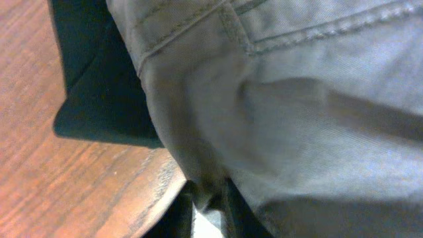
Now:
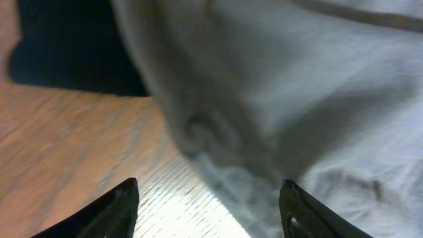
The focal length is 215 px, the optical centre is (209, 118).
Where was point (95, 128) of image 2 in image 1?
[130, 172]
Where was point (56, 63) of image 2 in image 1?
[95, 116]
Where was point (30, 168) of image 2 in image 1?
[75, 206]
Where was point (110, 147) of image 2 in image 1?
[143, 189]
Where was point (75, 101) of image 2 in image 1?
[112, 146]
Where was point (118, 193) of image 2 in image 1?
on the gripper
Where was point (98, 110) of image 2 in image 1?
[132, 154]
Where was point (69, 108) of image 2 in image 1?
[106, 153]
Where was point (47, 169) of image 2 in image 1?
[88, 208]
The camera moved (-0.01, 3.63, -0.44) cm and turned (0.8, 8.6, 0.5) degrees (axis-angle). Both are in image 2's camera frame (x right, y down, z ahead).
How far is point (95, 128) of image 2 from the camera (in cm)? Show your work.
In image 1: (130, 172)
Lens distortion: small
Corrected for the turn = (130, 172) rotated by (-0.8, -8.6, -0.5) degrees = (91, 180)
Shift in y = 180 - 128 = 52 px
Pixels from centre = 180 - 118 = 62 px
Depth = (focal length · move down - pixels from centre · move ahead) / shift = (215 · 3.63 - 62 · (-0.44)) / 52 = (780.45 - (-27.28)) / 52 = 807.73 / 52 = 15.5 cm
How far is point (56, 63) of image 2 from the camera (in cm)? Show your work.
In image 1: (95, 116)
Lens distortion: small
Corrected for the turn = (95, 116) rotated by (-0.8, -8.6, -0.5) degrees = (50, 120)
Shift in y = 120 - 63 = 57 px
Pixels from centre = 120 - 118 = 2 px
Depth = (focal length · move down - pixels from centre · move ahead) / shift = (215 · 3.63 - 2 · (-0.44)) / 57 = (780.45 - (-0.88)) / 57 = 781.33 / 57 = 13.7 cm
